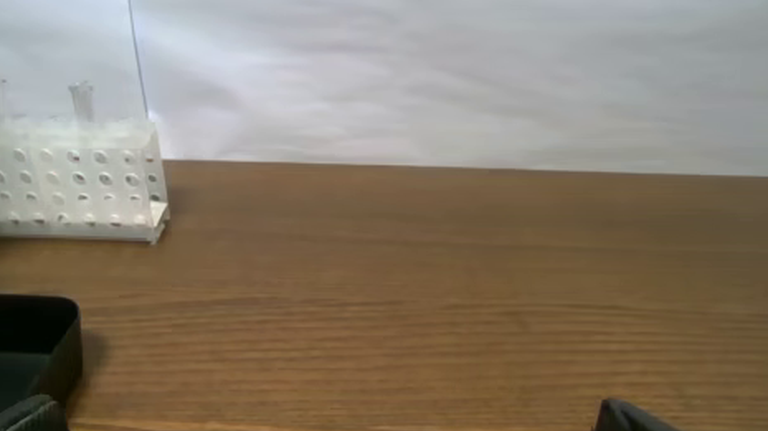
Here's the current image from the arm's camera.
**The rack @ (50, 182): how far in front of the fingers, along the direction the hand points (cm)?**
32.1 cm

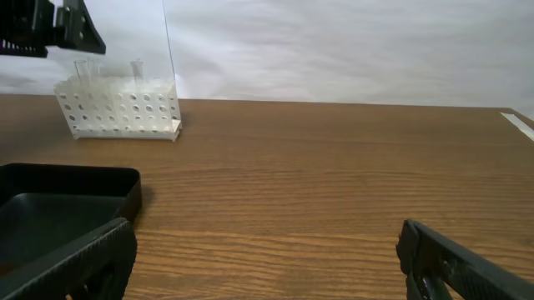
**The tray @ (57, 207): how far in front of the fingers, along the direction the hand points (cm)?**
15.0 cm

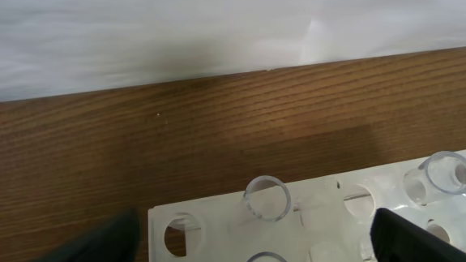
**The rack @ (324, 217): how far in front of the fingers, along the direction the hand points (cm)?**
2.4 cm

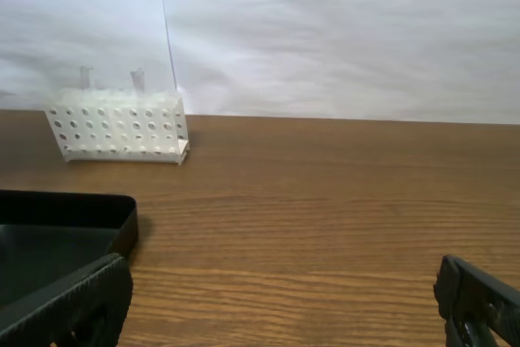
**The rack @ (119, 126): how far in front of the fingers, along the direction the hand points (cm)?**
32.2 cm

